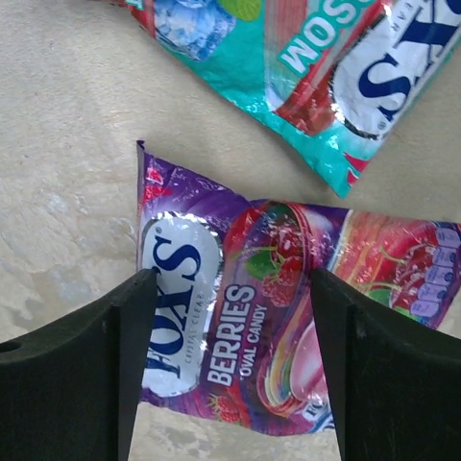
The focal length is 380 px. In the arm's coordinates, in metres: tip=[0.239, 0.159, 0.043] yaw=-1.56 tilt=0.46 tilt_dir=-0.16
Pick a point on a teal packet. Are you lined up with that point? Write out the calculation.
Teal packet: pixel (345, 68)
Spot straight below the gripper: (232, 275)
Offset right in the picture ≈ 0.038 m
Offset up in the picture ≈ 0.076 m
Picture right, in the arm's axes = (cos(yaw), sin(yaw)) = (cos(-1.56), sin(-1.56)) = (0.011, -1.000)
Picture up, in the arm's axes = (-sin(yaw), cos(yaw)) = (1.000, 0.011)
Move = offset right · picture right + offset up · picture up = 0.038 · (0.011, -1.000) + 0.076 · (1.000, 0.011) = (0.076, -0.037) m
Goal = tip + move = (0.239, 0.159) + (0.076, -0.037) = (0.315, 0.122) m
Length of the move = √(0.076² + (-0.037)²) = 0.085 m
Lined up (within 0.02 m)? 0.085 ≥ 0.02, so no
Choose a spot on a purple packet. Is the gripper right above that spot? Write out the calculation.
Purple packet: pixel (249, 316)
Spot straight below the gripper: (232, 275)
Offset right in the picture ≈ 0.007 m
Offset up in the picture ≈ -0.019 m
Picture right, in the arm's axes = (cos(yaw), sin(yaw)) = (cos(-1.56), sin(-1.56)) = (0.011, -1.000)
Picture up, in the arm's axes = (-sin(yaw), cos(yaw)) = (1.000, 0.011)
Move = offset right · picture right + offset up · picture up = 0.007 · (0.011, -1.000) + (-0.019) · (1.000, 0.011) = (-0.019, -0.007) m
Goal = tip + move = (0.239, 0.159) + (-0.019, -0.007) = (0.220, 0.152) m
Length of the move = √((-0.019)² + (-0.007)²) = 0.02025 m
Lined up (within 0.02 m)? 0.02025 ≥ 0.02, so no
